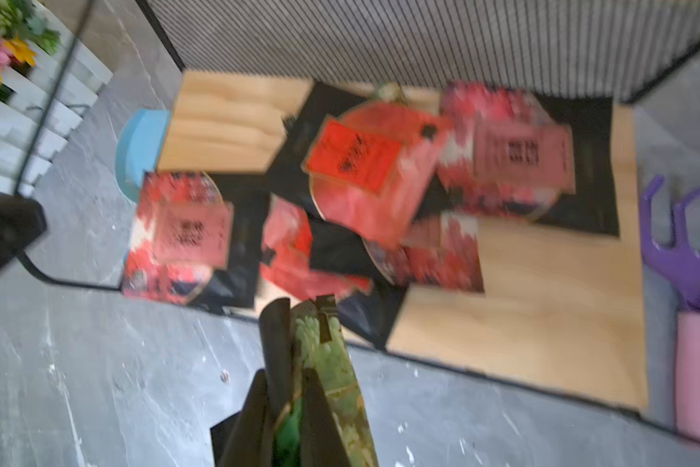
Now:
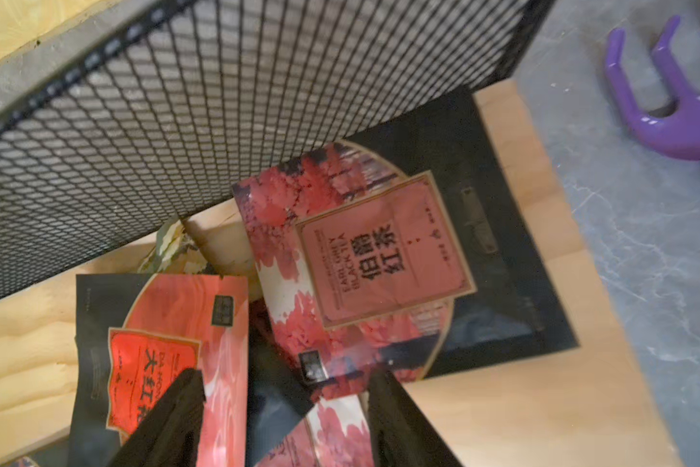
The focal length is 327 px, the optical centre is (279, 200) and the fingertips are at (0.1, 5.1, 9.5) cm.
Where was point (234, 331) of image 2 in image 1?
[432, 143]
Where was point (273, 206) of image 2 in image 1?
[468, 103]
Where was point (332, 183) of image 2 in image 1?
[512, 108]
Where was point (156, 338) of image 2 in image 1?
[368, 130]
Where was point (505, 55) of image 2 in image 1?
[636, 93]
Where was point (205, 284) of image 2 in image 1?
[418, 114]
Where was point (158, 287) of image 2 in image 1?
[378, 107]
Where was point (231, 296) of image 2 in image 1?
[436, 125]
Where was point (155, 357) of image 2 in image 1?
[364, 140]
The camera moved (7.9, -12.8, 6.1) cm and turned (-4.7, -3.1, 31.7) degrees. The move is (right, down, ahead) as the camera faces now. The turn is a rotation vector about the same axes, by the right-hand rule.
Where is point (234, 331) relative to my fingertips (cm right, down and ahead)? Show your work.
Match in image 1: (432, 143)
Lens distortion: small
Corrected for the turn = (432, 143) rotated by (4.7, 3.1, -31.7) degrees = (394, 33)
Parallax in y = 33 - 331 = -298 px
Pixels from centre = 33 - 200 = -167 px
Depth = (focal length * move down - pixels from centre * move ahead) / parallax = (327 * (-12.8) - (-167) * 6.1) / (-298) = (-4185.6 - (-1018.7)) / (-298) = -3166.9 / (-298) = 10.6 cm
Right of the camera: about -1.5 cm
Down from the camera: about 4.0 cm
From the fingertips = (right, down, depth) - fingertips = (-1.5, 4.0, 10.6) - (0.1, 5.1, 9.5) = (-1.6, -1.1, 1.1) cm
Would closing now pinch that exact spot? maybe
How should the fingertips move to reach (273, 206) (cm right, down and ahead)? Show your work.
Match in image 1: (468, 103)
Lens distortion: small
Corrected for the turn = (468, 103) rotated by (4.7, 3.1, -31.7) degrees = (406, -26)
Parallax in y = -26 - 206 = -232 px
Pixels from centre = -26 - 200 = -226 px
Depth = (focal length * move down - pixels from centre * move ahead) / parallax = (327 * (-12.8) - (-226) * 6.1) / (-232) = (-4185.6 - (-1378.6)) / (-232) = -2807 / (-232) = 12.1 cm
Right of the camera = (x - centre x) * depth / focal length = (273 - 279) * 12.1 / 327 = -0.2 cm
Down from the camera = (y - centre y) * depth / focal length = (206 - 200) * 12.1 / 327 = 0.2 cm
From the fingertips = (right, down, depth) - fingertips = (-0.2, 0.2, 12.1) - (0.1, 5.1, 9.5) = (-0.3, -4.9, 2.6) cm
Would closing now pinch that exact spot? no
